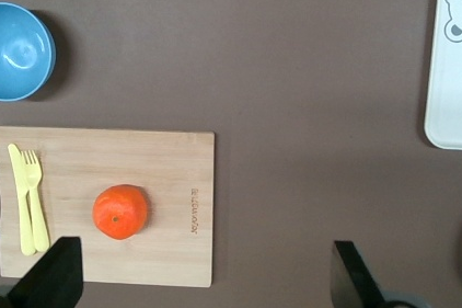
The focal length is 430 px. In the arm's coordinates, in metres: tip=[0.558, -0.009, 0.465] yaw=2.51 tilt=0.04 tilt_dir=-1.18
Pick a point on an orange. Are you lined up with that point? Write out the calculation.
Orange: at (119, 208)
Spot straight below the gripper: (239, 124)
Offset right in the image ≈ -0.164 m
Offset up in the image ≈ -0.106 m
Image right, in the arm's axes = (cos(yaw), sin(yaw)) = (cos(2.51), sin(2.51)) = (-0.807, 0.590)
Image up, in the arm's axes = (-sin(yaw), cos(yaw)) = (-0.590, -0.807)
Move = offset right · image right + offset up · image up = -0.164 · (-0.807, 0.590) + (-0.106) · (-0.590, -0.807) = (0.195, -0.011) m
Target = tip + move = (0.558, -0.009) + (0.195, -0.011) = (0.753, -0.020) m
Distance to move = √(0.195² + (-0.011)²) = 0.195 m
Lined up (within 0.02 m)? 0.195 ≥ 0.02, so no
